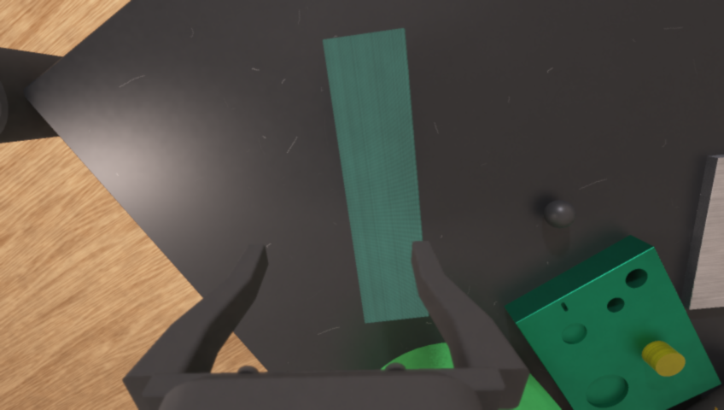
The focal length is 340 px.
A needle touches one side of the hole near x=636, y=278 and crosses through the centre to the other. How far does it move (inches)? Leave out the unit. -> 0.8
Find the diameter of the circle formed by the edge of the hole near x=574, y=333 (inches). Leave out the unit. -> 1.0
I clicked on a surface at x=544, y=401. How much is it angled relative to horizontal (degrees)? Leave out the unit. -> 85
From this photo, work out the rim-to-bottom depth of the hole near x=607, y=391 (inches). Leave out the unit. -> 0.2
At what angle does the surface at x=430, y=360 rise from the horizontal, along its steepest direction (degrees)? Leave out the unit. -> 81
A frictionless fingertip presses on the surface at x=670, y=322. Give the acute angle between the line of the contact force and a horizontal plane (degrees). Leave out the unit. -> 90
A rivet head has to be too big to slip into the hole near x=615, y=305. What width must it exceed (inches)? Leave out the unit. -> 0.7
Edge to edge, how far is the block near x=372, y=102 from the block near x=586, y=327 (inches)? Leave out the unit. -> 5.9
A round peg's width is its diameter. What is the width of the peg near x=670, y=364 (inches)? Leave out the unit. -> 1.1
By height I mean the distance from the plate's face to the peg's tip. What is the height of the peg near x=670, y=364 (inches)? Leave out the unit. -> 0.7
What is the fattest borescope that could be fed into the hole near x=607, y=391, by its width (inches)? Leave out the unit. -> 1.8
